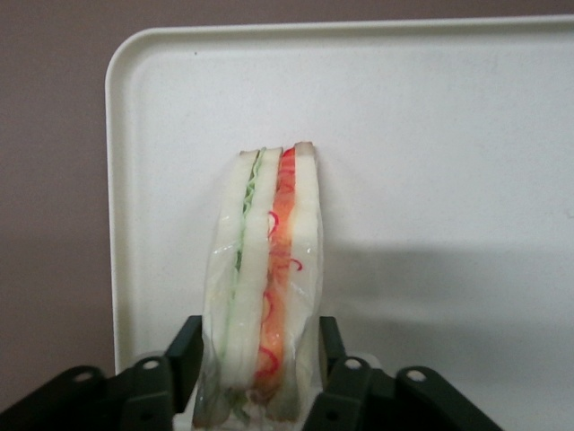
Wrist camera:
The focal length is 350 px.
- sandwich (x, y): column 268, row 268
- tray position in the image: column 448, row 135
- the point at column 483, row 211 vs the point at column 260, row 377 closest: The point at column 260, row 377.
